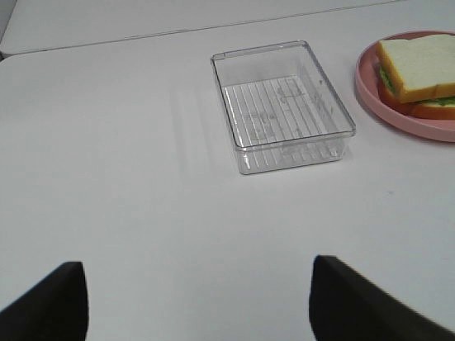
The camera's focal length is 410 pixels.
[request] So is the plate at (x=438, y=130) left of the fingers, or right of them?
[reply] Right.
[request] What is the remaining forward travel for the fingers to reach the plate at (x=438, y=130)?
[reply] 349 mm.
